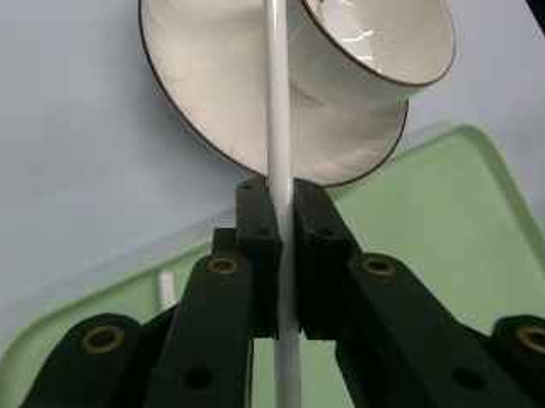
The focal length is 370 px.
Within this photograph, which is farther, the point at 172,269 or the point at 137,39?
the point at 137,39

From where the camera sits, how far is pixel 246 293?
0.07m

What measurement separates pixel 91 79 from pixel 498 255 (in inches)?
12.53

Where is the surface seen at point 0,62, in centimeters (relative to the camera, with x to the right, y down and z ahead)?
(-13.8, -7.2, 17.5)

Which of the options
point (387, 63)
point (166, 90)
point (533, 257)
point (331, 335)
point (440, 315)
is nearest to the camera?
point (440, 315)

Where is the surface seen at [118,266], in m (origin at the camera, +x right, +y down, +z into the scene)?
(-0.076, 0.031, 0.176)

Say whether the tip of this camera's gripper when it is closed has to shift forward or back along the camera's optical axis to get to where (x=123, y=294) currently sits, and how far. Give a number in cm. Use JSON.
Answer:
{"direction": "forward", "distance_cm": 5.7}

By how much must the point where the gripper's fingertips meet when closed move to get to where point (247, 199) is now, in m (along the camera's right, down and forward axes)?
(-0.006, -0.003, -0.018)

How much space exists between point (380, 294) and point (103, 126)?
175 millimetres

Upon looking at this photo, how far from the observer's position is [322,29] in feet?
0.57

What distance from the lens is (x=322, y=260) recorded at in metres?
0.08

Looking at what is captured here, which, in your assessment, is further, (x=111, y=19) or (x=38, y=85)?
(x=111, y=19)

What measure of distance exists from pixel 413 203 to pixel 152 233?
0.19 metres

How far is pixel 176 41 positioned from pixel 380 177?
16.2 centimetres

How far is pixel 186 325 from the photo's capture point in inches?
2.25

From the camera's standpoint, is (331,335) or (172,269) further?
(172,269)

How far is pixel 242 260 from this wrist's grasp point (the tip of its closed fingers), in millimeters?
39

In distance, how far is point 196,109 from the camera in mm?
204

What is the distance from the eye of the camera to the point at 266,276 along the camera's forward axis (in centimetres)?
7.9

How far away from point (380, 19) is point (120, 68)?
0.551ft

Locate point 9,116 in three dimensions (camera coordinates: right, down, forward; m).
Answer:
(-0.130, -0.043, 0.170)

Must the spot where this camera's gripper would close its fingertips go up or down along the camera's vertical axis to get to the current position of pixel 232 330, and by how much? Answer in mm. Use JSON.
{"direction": "down", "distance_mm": 18}

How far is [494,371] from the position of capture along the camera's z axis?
5.3 cm

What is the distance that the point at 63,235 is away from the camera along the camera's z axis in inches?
6.63

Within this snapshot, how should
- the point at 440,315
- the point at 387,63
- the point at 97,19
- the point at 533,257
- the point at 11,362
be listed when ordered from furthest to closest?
the point at 533,257 → the point at 387,63 → the point at 97,19 → the point at 11,362 → the point at 440,315

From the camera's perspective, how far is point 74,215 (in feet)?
0.57

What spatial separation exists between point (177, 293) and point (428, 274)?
0.578 feet
